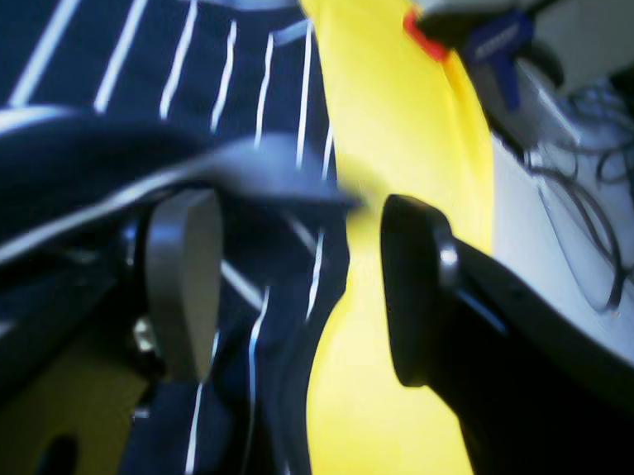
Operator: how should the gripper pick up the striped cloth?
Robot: pinch a raised fold of the fabric gently between the fingers and lift it slowly.
Operator: What's the depth to the spot @ (483, 42) in centimetres? Round it. Don't use digits.
Robot: forty-six centimetres
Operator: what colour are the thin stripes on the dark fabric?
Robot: the stripes are white.
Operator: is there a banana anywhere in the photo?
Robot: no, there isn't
Operator: How far does the spot at (181, 473) lie from the point of view of this shot in centimetres? Round it. Don't use digits.
Robot: seventeen centimetres
